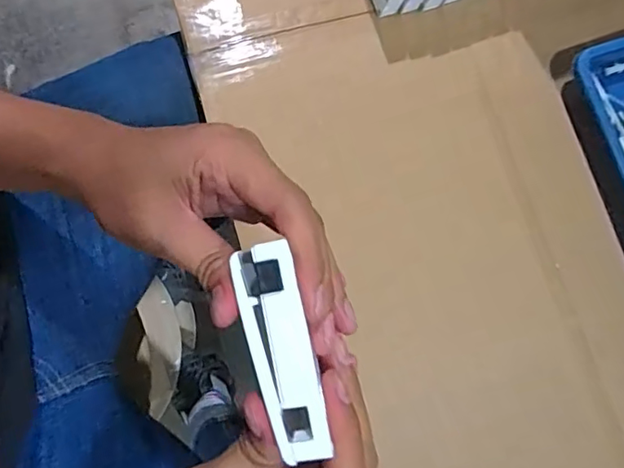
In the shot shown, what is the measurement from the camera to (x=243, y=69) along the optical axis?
0.513 m

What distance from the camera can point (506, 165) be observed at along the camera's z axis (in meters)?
0.537

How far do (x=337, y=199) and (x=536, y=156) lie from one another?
0.631 feet

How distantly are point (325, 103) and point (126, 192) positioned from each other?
30.4 cm

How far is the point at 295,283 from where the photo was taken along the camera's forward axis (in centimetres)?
22.8

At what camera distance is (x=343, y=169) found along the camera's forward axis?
522 millimetres

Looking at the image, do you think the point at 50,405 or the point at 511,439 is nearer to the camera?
the point at 50,405

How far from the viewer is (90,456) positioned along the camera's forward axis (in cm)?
41.7

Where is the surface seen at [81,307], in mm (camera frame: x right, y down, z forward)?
(-186, 59, 431)

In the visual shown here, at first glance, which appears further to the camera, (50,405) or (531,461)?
(531,461)

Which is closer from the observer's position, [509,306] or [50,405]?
[50,405]

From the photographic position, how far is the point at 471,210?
0.526 metres

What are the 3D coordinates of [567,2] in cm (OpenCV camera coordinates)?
(25.3, -23.4, 56.3)

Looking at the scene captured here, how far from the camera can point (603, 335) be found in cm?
54.2

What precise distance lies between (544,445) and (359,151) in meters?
0.297

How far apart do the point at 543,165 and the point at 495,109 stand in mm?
68

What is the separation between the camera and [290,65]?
51.9 cm

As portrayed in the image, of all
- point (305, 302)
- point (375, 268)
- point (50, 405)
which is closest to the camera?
point (305, 302)

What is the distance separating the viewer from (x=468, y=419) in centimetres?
51.4

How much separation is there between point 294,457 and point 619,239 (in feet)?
1.433

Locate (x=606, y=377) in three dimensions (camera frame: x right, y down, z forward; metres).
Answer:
(0.255, 0.123, 0.540)

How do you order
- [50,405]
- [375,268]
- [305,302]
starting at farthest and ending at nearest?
[375,268] > [50,405] > [305,302]

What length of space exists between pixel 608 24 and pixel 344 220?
1.086ft
